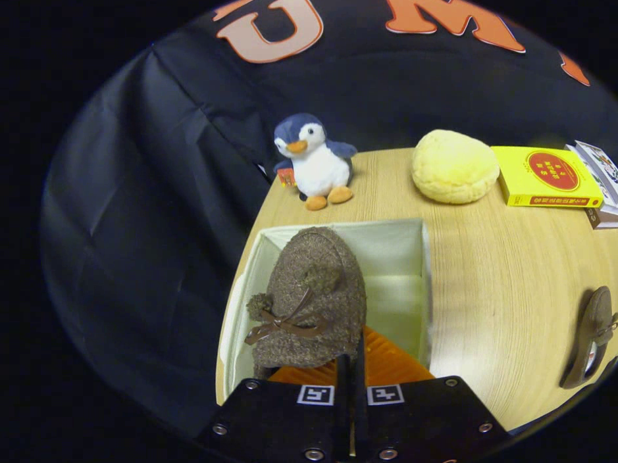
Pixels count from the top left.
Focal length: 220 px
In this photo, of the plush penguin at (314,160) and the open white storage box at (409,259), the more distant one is the plush penguin.
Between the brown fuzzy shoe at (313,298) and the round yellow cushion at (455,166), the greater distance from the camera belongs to the round yellow cushion.
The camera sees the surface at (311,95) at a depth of 20.1in.
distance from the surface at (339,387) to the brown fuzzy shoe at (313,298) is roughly 2.4in
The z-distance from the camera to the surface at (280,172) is 18.4in.
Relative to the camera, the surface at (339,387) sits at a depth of 2.6in.
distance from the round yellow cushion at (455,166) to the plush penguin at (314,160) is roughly 10.2in
